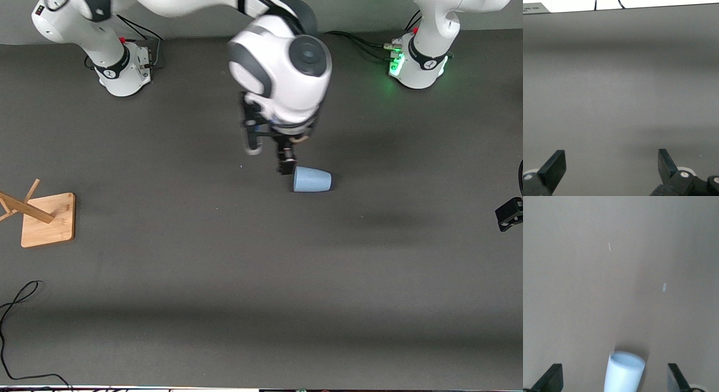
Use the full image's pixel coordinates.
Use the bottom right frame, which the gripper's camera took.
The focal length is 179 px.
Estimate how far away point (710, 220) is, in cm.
43.6
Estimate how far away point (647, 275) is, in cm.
42.6
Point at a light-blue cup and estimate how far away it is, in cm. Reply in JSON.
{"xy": [623, 381], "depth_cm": 36.1}
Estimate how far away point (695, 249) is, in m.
0.433
